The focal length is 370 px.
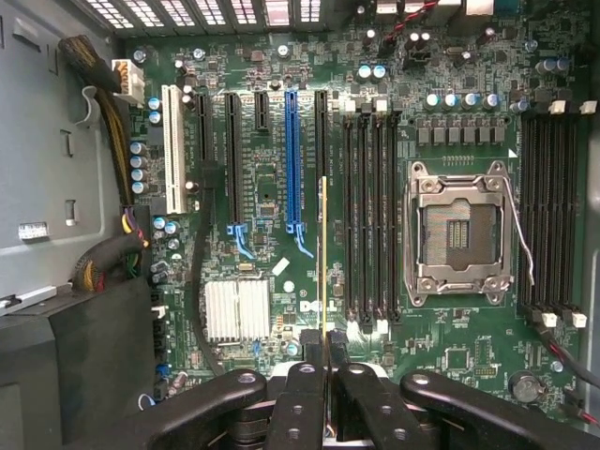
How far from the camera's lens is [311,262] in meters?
0.266

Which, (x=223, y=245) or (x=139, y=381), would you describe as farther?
(x=223, y=245)

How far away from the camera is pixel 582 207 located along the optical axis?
0.260 metres

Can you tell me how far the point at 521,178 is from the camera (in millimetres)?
258

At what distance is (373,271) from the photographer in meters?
0.263

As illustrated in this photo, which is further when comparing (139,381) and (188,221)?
(188,221)

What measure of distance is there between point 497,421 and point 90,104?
9.41 inches

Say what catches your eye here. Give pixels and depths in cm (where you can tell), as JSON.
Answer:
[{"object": "heatsink", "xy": [236, 309], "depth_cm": 26.3}, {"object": "motherboard", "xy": [271, 187], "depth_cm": 26.2}, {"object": "ram", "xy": [325, 253]}]

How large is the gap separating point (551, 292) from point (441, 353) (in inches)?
3.51

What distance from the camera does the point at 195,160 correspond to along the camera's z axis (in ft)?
0.853

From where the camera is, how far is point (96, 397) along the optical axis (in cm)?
18.0

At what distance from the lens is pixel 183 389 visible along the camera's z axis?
0.897 ft

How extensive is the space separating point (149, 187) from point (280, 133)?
0.331 feet

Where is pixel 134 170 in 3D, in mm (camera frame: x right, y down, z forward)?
(-114, -41, 255)

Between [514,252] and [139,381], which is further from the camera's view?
[514,252]

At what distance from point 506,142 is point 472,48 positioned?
2.74 inches

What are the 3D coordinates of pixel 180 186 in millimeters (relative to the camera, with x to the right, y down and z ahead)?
(-81, -30, 252)

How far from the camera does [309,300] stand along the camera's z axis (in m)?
0.268
